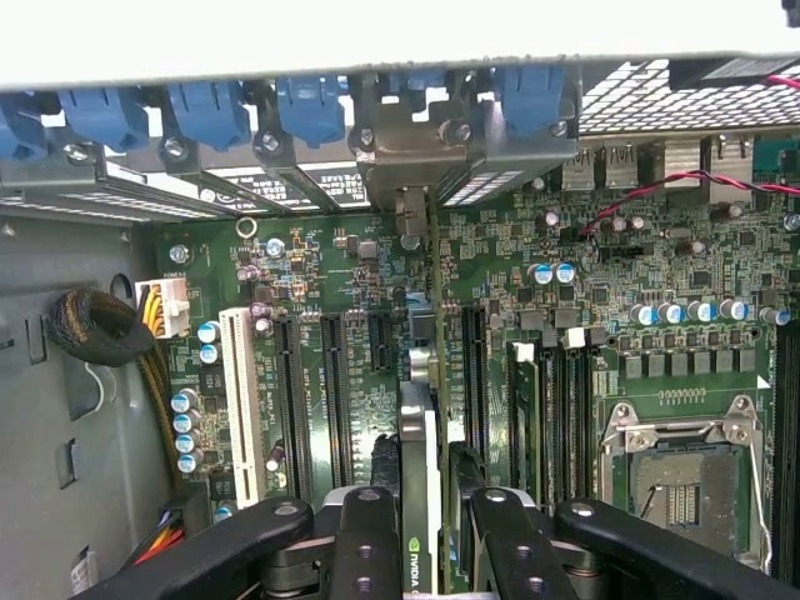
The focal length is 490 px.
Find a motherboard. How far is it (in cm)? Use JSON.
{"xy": [606, 368], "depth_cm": 22.1}
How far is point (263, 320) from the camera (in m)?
0.206
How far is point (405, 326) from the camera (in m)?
0.218
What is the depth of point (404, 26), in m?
0.063
